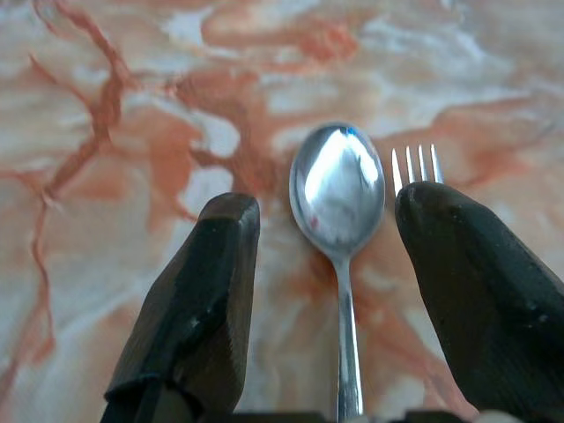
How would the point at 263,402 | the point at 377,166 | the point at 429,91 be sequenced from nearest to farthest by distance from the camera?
1. the point at 263,402
2. the point at 377,166
3. the point at 429,91

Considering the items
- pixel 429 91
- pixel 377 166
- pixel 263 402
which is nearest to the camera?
pixel 263 402

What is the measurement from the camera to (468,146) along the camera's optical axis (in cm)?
18.0

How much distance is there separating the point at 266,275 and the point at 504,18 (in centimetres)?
25.5

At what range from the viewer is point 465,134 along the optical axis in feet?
0.606

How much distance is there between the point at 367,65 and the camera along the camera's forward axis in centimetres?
21.4

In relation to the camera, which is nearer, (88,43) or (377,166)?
(377,166)

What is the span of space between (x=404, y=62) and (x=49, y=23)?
0.235 metres

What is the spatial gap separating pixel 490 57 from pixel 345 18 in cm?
9.7

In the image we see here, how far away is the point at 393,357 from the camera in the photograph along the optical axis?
0.408 feet

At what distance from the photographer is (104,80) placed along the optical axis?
204 mm

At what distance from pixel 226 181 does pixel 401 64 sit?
0.442 feet

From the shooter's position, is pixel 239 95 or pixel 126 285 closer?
pixel 126 285

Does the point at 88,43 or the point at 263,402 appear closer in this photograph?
the point at 263,402

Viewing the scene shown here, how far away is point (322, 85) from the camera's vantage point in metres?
0.203

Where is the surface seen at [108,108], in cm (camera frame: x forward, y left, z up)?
(19.1, 9.4, 5.4)

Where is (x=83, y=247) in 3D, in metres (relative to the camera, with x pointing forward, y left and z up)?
(0.147, 0.083, -0.017)

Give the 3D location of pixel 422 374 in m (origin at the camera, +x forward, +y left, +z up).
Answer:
(0.121, -0.049, -0.058)

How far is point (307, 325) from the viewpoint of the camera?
0.130m

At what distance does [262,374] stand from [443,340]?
2.59 inches

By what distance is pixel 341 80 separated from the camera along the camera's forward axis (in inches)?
8.12

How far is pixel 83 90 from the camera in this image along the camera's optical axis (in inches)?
7.86

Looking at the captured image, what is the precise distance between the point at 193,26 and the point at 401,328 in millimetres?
220
